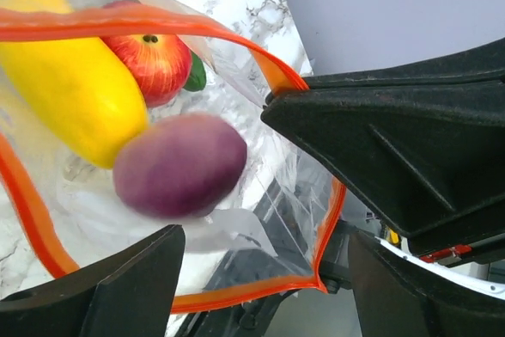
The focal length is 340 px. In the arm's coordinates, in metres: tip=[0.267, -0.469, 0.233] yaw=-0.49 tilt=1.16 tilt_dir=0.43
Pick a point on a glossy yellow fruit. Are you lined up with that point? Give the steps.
Glossy yellow fruit: at (77, 86)
Spot straight below the gripper: (62, 211)
Gap right in the picture ≈ -0.029 m, ignoring height (the point only appears right of the landing spot because of the viewpoint)
Gap up in the picture ≈ 0.078 m
Picture right, in the arm's axes = (cos(yaw), sin(yaw)) = (cos(-0.49), sin(-0.49)) = (0.882, -0.471)
Picture up, in the arm's axes = (-sin(yaw), cos(yaw)) = (0.471, 0.882)
Move = gap right × picture right + gap up × picture up = -0.029 × (0.882, -0.471) + 0.078 × (0.471, 0.882) = (0.011, 0.082) m
Goal = tip + move = (0.267, -0.469) + (0.011, 0.082) = (0.278, -0.387) m
Length of the move = √(0.011² + 0.082²) = 0.083 m
Lined up (within 0.02 m)? 0.083 ≥ 0.02, so no
